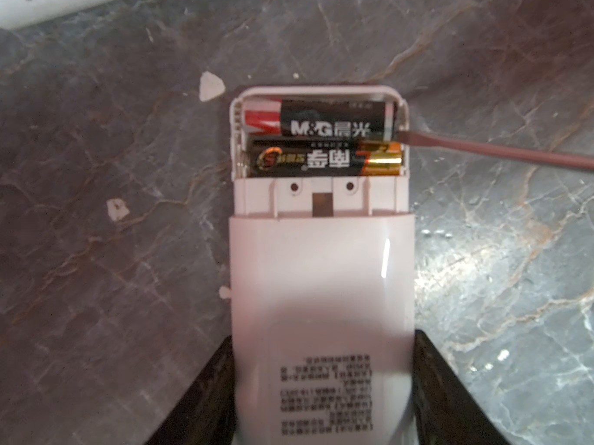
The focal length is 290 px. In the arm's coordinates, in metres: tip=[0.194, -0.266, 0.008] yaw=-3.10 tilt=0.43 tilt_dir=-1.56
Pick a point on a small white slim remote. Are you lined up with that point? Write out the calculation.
Small white slim remote: pixel (322, 276)
Spot straight below the gripper: (320, 352)
Gap right in the picture ≈ 0.001 m
Gap up in the picture ≈ 0.028 m
Picture right, in the arm's axes = (cos(yaw), sin(yaw)) = (cos(-3.10), sin(-3.10)) = (-0.999, -0.042)
Picture up, in the arm's axes = (-sin(yaw), cos(yaw)) = (0.042, -0.999)
Move = gap right · picture right + gap up · picture up = 0.001 · (-0.999, -0.042) + 0.028 · (0.042, -0.999) = (0.000, -0.028) m
New position = tip + move = (0.194, -0.266) + (0.000, -0.028) = (0.194, -0.294) m
Distance to move = √(0.000² + (-0.028)²) = 0.028 m
Lined up (within 0.02 m)? 0.028 ≥ 0.02, so no
